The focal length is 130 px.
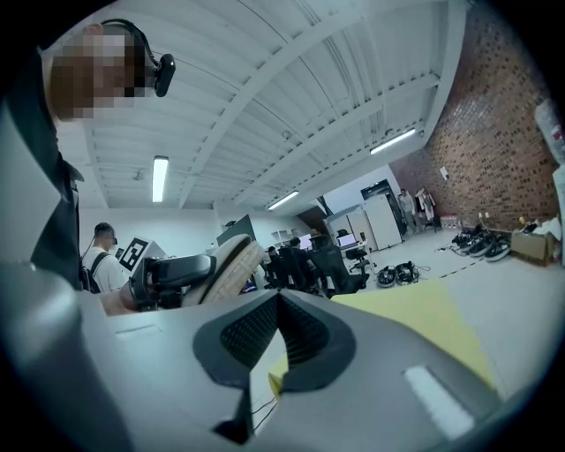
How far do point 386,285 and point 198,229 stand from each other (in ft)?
13.367

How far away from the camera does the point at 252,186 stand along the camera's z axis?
3292mm

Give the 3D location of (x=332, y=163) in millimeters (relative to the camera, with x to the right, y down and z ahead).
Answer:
(1427, -1717, 3424)

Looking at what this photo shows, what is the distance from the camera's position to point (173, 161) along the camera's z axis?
1.739 metres

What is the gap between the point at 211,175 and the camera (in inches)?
97.97

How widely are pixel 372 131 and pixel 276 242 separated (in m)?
4.173

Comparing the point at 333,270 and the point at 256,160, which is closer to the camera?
the point at 333,270

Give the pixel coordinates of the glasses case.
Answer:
(224,270)

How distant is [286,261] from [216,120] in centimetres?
245.0

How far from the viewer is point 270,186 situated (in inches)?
150.32

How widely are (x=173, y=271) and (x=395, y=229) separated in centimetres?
527.5

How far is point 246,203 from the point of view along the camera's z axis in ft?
13.779

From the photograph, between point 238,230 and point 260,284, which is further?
point 260,284

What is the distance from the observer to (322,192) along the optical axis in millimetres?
4236

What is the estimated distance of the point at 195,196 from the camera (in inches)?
117.70

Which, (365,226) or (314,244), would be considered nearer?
(314,244)

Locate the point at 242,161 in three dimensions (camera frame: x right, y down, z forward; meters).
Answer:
(-0.777, -1.251, 2.415)

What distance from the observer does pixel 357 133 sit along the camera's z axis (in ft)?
7.664
